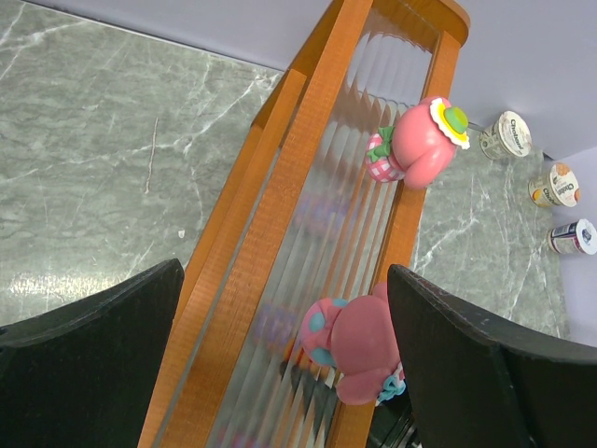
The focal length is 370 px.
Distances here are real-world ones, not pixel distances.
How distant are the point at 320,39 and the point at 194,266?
0.796 feet

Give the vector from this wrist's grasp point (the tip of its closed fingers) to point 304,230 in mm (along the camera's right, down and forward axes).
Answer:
(10, -15, 69)

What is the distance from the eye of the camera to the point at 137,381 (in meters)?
0.110

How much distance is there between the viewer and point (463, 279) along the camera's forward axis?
0.650m

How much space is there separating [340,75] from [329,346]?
0.173m

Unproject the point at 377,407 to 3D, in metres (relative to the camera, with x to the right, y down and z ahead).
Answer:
(0.048, 0.109, 0.219)

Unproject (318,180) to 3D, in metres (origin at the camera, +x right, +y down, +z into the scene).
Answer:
(0.013, -0.028, 0.226)

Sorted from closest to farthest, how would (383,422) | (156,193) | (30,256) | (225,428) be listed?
(225,428)
(383,422)
(30,256)
(156,193)

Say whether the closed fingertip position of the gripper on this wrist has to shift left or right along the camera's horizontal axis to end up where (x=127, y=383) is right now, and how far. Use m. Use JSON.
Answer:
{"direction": "left", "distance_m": 0.043}

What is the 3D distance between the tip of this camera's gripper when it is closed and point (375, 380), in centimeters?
6.3

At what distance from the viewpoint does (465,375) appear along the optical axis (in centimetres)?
8.0

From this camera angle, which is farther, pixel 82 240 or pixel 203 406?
pixel 82 240

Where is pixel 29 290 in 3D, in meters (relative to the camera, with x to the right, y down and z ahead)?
(-0.288, 0.069, 0.389)

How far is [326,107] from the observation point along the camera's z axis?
0.771 feet

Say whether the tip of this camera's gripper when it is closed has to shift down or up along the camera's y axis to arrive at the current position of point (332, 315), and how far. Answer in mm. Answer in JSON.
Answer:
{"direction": "down", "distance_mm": 27}

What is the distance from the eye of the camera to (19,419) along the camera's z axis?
6.5 centimetres

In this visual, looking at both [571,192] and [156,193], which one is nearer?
[156,193]

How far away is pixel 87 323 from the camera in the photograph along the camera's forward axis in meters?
0.084

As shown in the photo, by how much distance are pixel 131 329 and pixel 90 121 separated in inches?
16.99

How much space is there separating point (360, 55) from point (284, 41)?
12.91 inches

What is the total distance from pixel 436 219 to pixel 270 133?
1.331 ft

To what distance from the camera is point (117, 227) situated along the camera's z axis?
1.435ft

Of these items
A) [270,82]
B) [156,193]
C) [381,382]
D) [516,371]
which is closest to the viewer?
[516,371]

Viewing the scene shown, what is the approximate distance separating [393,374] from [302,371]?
0.212ft

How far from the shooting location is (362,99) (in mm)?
258

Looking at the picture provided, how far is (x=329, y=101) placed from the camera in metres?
0.237

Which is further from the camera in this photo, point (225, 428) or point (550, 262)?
point (550, 262)
